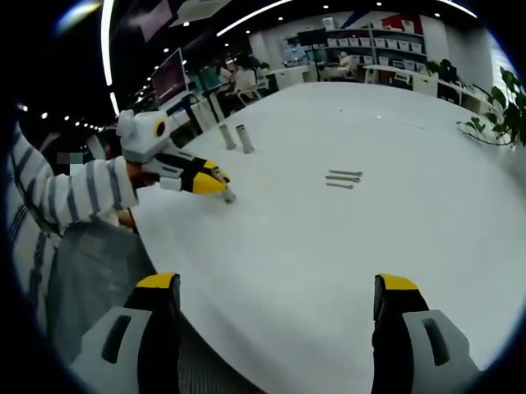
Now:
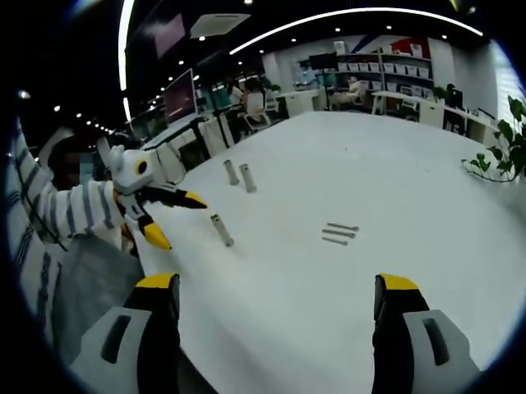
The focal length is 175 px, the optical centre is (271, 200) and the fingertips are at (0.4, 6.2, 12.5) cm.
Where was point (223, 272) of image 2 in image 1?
[226, 229]
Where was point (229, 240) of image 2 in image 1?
[231, 196]
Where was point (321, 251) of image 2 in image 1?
[326, 197]
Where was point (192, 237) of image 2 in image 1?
[193, 201]
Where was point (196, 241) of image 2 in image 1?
[197, 204]
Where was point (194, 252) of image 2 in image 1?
[195, 215]
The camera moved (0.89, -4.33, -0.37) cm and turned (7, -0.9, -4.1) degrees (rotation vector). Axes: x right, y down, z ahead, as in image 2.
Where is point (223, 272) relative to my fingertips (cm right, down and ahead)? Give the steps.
Match in image 1: (226, 229)
Lens distortion: too large to triangulate
Depth ≈ 23.6 cm
Right of the camera ≈ -7.2 cm
Down from the camera ≈ 10.8 cm
Offset = (right, down, depth) - fingertips = (-7.2, 10.8, 23.6) - (0.4, 6.2, 12.5) = (-7.6, 4.6, 11.1) cm
Between the fingers? no
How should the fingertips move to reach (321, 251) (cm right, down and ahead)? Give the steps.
Match in image 1: (326, 197)
Lens distortion: too large to triangulate
Depth ≈ 23.1 cm
Right of the camera ≈ 7.0 cm
Down from the camera ≈ 7.2 cm
Offset = (right, down, depth) - fingertips = (7.0, 7.2, 23.1) - (0.4, 6.2, 12.5) = (6.6, 1.0, 10.6) cm
Between the fingers? no
